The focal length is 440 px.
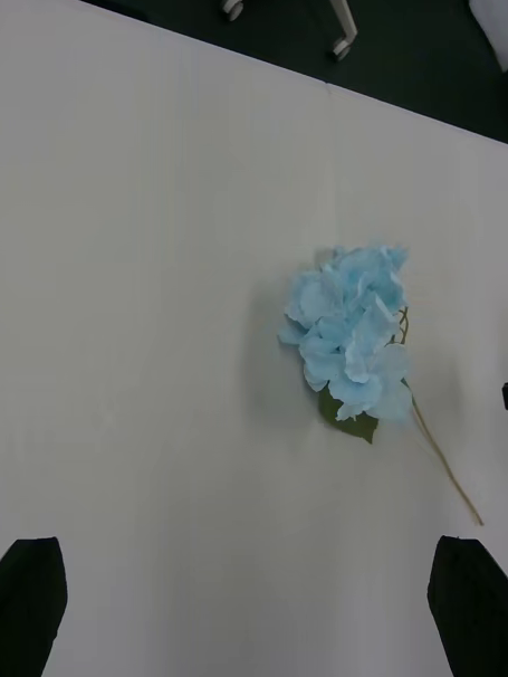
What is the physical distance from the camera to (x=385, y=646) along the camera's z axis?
1.214 ft

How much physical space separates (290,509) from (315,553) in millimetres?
42

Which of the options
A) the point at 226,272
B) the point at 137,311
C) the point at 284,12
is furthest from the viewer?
the point at 284,12

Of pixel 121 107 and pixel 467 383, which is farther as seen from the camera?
pixel 467 383

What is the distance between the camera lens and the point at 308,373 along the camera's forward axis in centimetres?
33.8

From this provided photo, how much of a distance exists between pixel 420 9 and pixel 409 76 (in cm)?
34.1

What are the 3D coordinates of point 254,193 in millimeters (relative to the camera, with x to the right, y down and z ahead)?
(0, -126, 380)

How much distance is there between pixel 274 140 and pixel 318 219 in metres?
0.083

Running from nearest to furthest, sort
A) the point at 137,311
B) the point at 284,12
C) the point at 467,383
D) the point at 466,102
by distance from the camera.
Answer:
the point at 137,311
the point at 467,383
the point at 284,12
the point at 466,102

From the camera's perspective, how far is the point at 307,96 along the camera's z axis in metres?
0.424

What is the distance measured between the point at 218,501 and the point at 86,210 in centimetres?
23.4

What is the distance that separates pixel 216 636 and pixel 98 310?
246 millimetres

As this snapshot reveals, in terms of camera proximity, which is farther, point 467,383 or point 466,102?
point 466,102

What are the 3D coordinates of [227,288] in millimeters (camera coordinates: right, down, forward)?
(-22, -40, 354)

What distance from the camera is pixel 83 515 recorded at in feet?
0.932

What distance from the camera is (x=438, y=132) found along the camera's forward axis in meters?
0.505

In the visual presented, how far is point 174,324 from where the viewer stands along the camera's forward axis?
13.01 inches

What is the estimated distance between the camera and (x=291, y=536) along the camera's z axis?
34.6cm

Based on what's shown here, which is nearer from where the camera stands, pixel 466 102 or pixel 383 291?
pixel 383 291

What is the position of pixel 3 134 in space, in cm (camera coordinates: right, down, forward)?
(-17.3, -14.1, 29.7)

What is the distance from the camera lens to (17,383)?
278mm

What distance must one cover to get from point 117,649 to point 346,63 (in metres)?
1.702

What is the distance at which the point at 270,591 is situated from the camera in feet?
1.090
